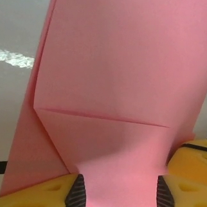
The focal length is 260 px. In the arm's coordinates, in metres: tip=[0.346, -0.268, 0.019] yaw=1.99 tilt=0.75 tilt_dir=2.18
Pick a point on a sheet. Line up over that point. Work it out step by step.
Sheet: at (150, 40)
Going straight down, the gripper lands at: (102, 173)
Offset right in the image: about 0.025 m
Offset up in the image: about 0.050 m
Image right, in the arm's axes = (cos(yaw), sin(yaw)) = (cos(1.99), sin(1.99)) = (-0.407, 0.913)
Image up, in the arm's axes = (-sin(yaw), cos(yaw)) = (-0.913, -0.407)
Move = offset right * image right + offset up * image up = 0.025 * (-0.407, 0.913) + 0.050 * (-0.913, -0.407) = (-0.056, 0.002) m
Goal = tip + move = (0.346, -0.268) + (-0.056, 0.002) = (0.290, -0.266) m
Distance to move = sqrt((-0.056)^2 + 0.002^2) = 0.056 m
Lined up already (within 0.02 m)? 0.056 >= 0.02, so no
